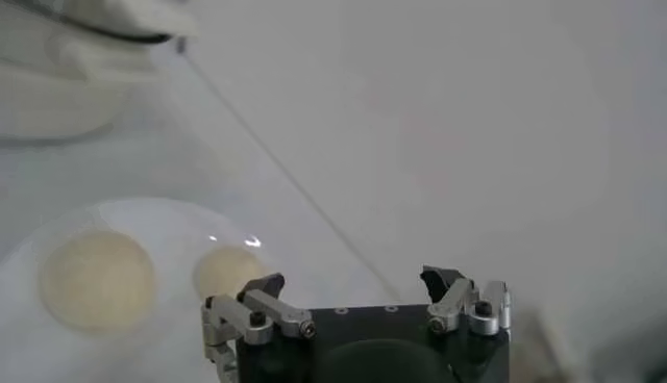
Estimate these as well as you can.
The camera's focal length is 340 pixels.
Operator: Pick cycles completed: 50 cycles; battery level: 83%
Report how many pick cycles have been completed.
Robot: 50 cycles
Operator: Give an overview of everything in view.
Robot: Two round, cream-coloured bun-like items sit on a white plate at the lower left, with a whitish object and a dark cable or strip at the upper left. A black gripper with silver metal fingers is at the bottom, and the rest of the view is mostly a plain pale grey surface with a thin line across it.
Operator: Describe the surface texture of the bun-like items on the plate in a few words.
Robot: Smooth and plain
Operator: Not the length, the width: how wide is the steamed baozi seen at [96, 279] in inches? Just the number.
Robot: 3.6
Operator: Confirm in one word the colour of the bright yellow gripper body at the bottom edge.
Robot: Black
